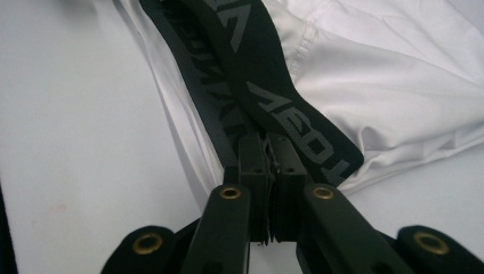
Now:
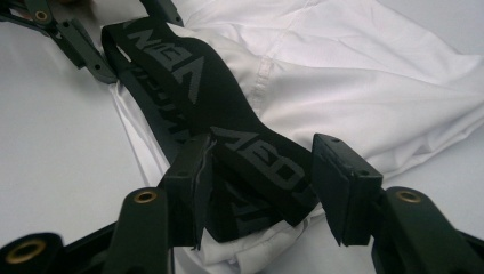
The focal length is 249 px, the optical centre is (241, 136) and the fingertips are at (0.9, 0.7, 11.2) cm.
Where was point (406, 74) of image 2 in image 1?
[445, 68]
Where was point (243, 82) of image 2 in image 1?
[286, 42]
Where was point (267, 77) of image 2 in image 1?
[311, 41]
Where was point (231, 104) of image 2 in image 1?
[270, 62]
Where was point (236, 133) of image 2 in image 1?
[271, 94]
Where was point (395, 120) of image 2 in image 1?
[428, 113]
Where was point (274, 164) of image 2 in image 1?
[306, 136]
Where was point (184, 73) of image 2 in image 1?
[229, 17]
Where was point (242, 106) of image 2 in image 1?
[280, 68]
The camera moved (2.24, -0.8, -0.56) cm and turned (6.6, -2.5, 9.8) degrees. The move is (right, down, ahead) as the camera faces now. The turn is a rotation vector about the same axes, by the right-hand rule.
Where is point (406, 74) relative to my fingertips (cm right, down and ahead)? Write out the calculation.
In image 1: (445, 68)
Lens distortion: small
With the camera's turn undone = (445, 68) rotated by (-6.6, 2.5, -9.8) degrees = (444, 62)
Parallax in x = 444 − 406 = 38 px
Pixels from centre = 444 − 241 = 203 px
Depth = (focal length × move right − pixels from centre × move ahead) / parallax = (249 × 2.24 − 203 × (-0.56)) / 38 = (557.76 − (-113.68)) / 38 = 671.44 / 38 = 17.7 cm
Right of the camera ≈ 11.9 cm
Down from the camera ≈ -4.5 cm
Offset = (right, down, depth) − fingertips = (11.9, -4.5, 17.7) − (0.9, 0.7, 11.2) = (11.0, -5.2, 6.5) cm
Would closing now pinch that exact spot? no
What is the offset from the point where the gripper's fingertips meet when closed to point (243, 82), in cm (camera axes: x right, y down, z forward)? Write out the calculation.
In image 1: (286, 42)
Lens distortion: small
With the camera's turn undone = (286, 42) rotated by (-6.6, 2.5, -9.8) degrees = (282, 66)
Parallax in x = 282 − 243 = 39 px
Pixels from centre = 282 − 241 = 41 px
Depth = (focal length × move right − pixels from centre × move ahead) / parallax = (249 × 2.24 − 41 × (-0.56)) / 39 = (557.76 − (-22.96)) / 39 = 580.72 / 39 = 14.9 cm
Right of the camera = (x − centre x) × depth / focal length = (243 − 241) × 14.9 / 249 = 0.1 cm
Down from the camera = (y − centre y) × depth / focal length = (82 − 136) × 14.9 / 249 = -3.2 cm
Offset = (right, down, depth) − fingertips = (0.1, -3.2, 14.9) − (0.9, 0.7, 11.2) = (-0.8, -3.9, 3.7) cm
Would closing now pinch that exact spot? no
